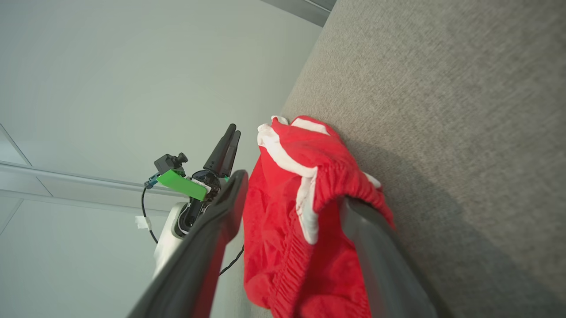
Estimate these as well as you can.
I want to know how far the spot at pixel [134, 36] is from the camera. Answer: About 53 cm.
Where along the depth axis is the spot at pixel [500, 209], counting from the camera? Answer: About 7 cm.
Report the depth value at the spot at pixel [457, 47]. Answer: About 10 cm.
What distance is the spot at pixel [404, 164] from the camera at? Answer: About 11 cm.
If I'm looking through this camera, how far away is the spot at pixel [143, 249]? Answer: About 89 cm.
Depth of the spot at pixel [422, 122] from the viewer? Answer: About 11 cm.
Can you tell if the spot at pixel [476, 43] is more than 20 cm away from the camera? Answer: No.
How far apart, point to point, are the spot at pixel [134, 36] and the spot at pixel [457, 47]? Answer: About 68 cm.
